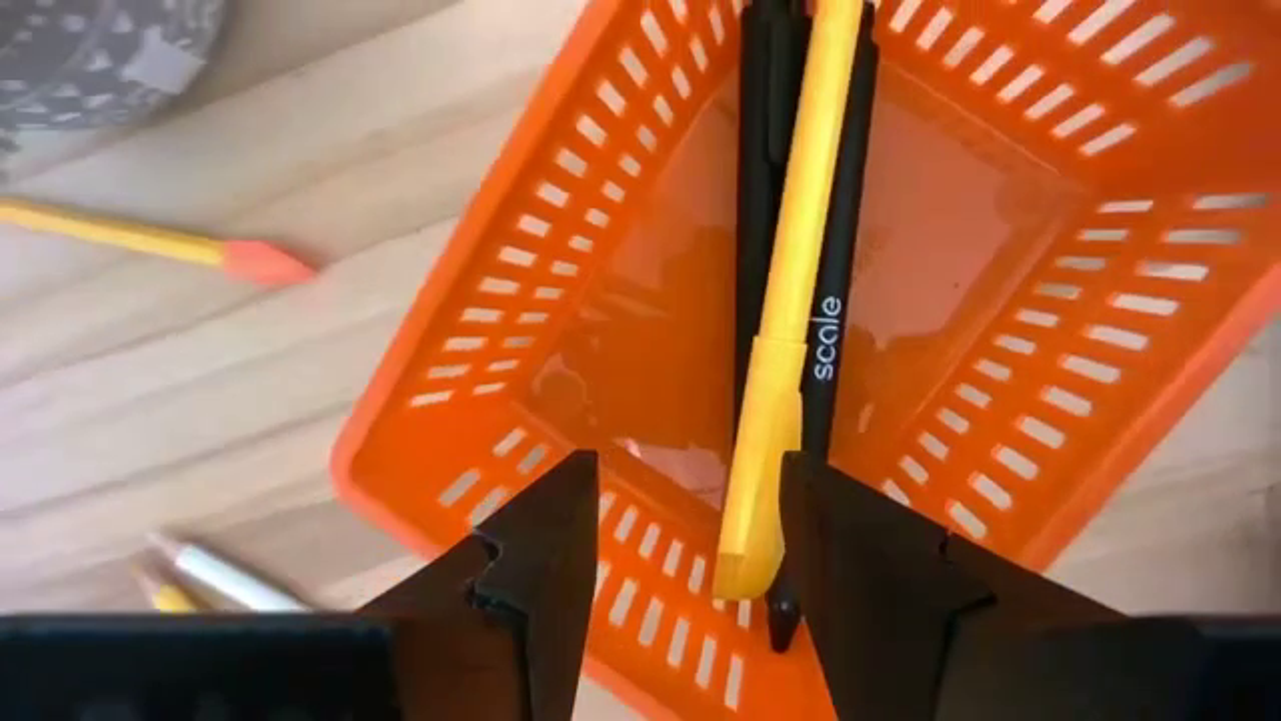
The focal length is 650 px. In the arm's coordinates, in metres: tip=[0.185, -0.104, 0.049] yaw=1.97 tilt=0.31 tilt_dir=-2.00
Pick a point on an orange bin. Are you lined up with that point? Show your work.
Orange bin: at (599, 261)
Where the gripper would land: (724, 408)
Gap right in the picture ≈ -0.031 m
Gap up in the picture ≈ 0.036 m
Picture right, in the arm's axes = (cos(yaw), sin(yaw)) = (cos(1.97), sin(1.97)) = (-0.389, 0.921)
Picture up, in the arm's axes = (-sin(yaw), cos(yaw)) = (-0.921, -0.389)
Move = gap right · picture right + gap up · picture up = -0.031 · (-0.389, 0.921) + 0.036 · (-0.921, -0.389) = (-0.021, -0.043) m
Target = tip + move = (0.185, -0.104) + (-0.021, -0.043) = (0.164, -0.147) m
Length of the move = √((-0.021)² + (-0.043)²) = 0.048 m
Lined up (within 0.02 m)? 0.048 ≥ 0.02, so no
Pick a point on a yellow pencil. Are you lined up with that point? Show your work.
Yellow pencil: at (787, 319)
Where the gripper would land: (724, 408)
Gap right in the picture ≈ 0.014 m
Gap up in the picture ≈ 0.023 m
Picture right, in the arm's axes = (cos(yaw), sin(yaw)) = (cos(1.97), sin(1.97)) = (-0.389, 0.921)
Picture up, in the arm's axes = (-sin(yaw), cos(yaw)) = (-0.921, -0.389)
Move = gap right · picture right + gap up · picture up = 0.014 · (-0.389, 0.921) + 0.023 · (-0.921, -0.389) = (-0.027, 0.004) m
Target = tip + move = (0.185, -0.104) + (-0.027, 0.004) = (0.158, -0.100) m
Length of the move = √((-0.027)² + 0.004²) = 0.027 m
Lined up (within 0.02 m)? 0.027 ≥ 0.02, so no
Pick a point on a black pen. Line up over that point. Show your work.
Black pen: at (837, 301)
Where the gripper would land: (724, 408)
Gap right in the picture ≈ 0.025 m
Gap up in the picture ≈ 0.028 m
Picture right, in the arm's axes = (cos(yaw), sin(yaw)) = (cos(1.97), sin(1.97)) = (-0.389, 0.921)
Picture up, in the arm's axes = (-sin(yaw), cos(yaw)) = (-0.921, -0.389)
Move = gap right · picture right + gap up · picture up = 0.025 · (-0.389, 0.921) + 0.028 · (-0.921, -0.389) = (-0.036, 0.012) m
Target = tip + move = (0.185, -0.104) + (-0.036, 0.012) = (0.149, -0.092) m
Length of the move = √((-0.036)² + 0.012²) = 0.038 m
Already lined up (within 0.02 m)? 0.038 ≥ 0.02, so no
